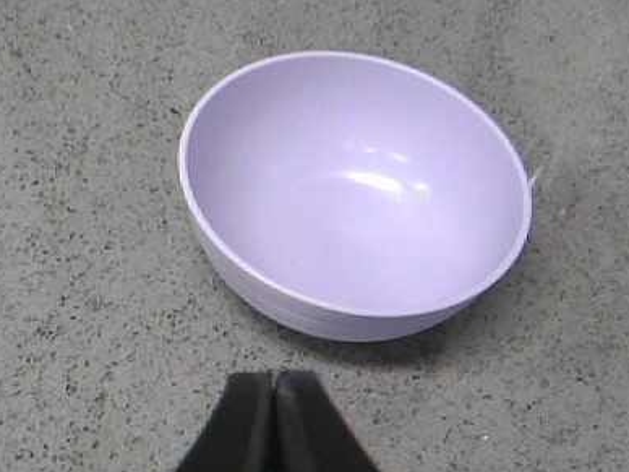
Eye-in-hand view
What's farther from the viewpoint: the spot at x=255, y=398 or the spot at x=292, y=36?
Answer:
the spot at x=292, y=36
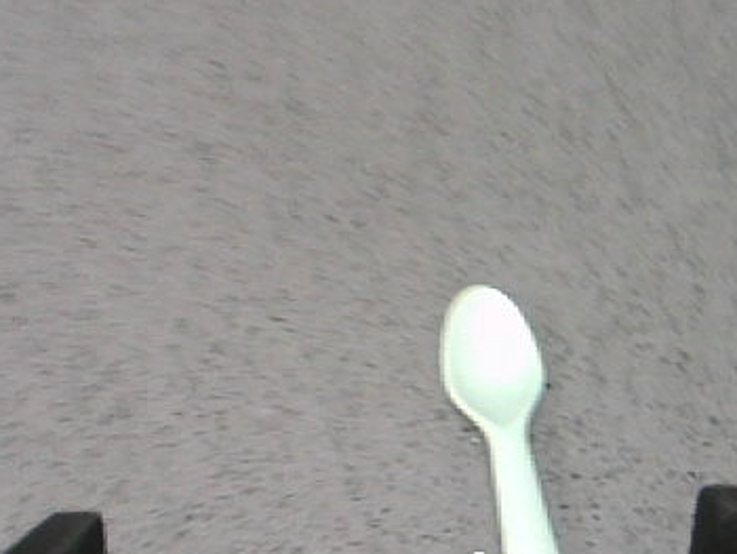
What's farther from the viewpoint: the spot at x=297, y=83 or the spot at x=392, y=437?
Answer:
the spot at x=297, y=83
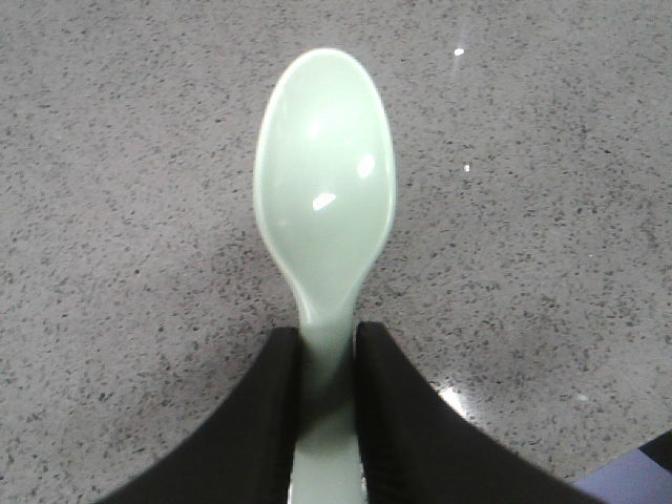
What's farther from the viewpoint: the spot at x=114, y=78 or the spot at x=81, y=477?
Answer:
the spot at x=114, y=78
